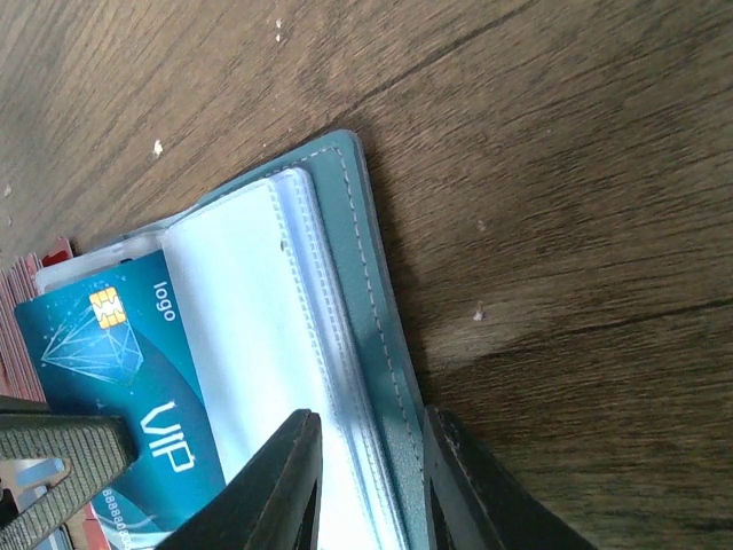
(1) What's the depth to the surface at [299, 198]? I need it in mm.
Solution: roughly 97 mm
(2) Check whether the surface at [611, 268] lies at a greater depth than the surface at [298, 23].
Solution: nope
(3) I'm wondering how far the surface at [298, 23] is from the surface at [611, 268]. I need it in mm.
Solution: roughly 89 mm
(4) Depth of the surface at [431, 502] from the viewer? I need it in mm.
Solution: roughly 89 mm
